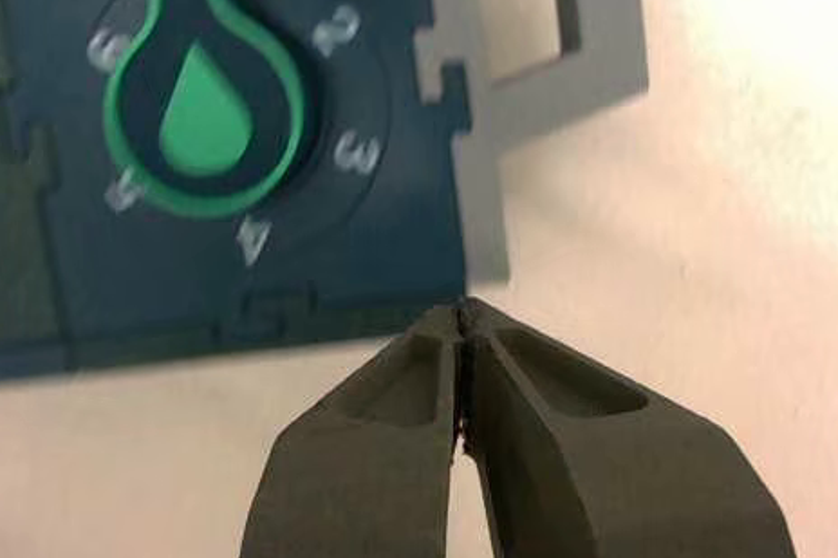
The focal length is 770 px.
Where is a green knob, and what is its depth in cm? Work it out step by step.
Location: (203, 103)
Edge pixels: (105, 119), (257, 22)
Span in pixels = √((257 − 105)² + (119 − 22)²) = 180 px
Physical span ≈ 3.8 cm
Distance from the camera = focal length × physical span ÷ span in pixels = 770 × 3.8 ÷ 180 = 16.3 cm
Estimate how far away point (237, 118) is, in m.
0.161
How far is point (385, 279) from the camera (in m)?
0.186
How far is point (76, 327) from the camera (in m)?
0.190
